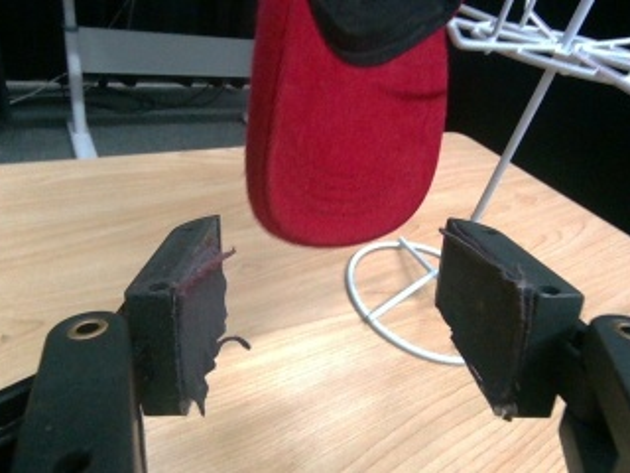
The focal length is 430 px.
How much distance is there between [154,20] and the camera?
5.354ft

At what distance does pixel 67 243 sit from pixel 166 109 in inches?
67.77

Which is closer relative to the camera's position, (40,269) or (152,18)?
(40,269)

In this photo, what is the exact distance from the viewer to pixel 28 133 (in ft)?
4.776

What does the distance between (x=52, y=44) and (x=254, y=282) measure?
1860mm

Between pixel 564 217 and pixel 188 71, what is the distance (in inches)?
56.16

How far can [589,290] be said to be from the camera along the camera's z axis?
436mm

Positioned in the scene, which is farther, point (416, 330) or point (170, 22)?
point (170, 22)

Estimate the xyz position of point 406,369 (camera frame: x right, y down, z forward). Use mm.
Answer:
(63, 92, 298)

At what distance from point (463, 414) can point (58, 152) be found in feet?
5.069

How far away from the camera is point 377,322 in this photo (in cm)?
32.2

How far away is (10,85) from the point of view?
165.4 cm

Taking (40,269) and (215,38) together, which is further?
(215,38)

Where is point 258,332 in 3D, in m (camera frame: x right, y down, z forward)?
(-0.039, 0.065, 0.291)

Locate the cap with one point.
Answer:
[349, 127]

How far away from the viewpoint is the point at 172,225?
357 millimetres

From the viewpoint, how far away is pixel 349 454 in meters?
0.239

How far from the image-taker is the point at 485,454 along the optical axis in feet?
0.854
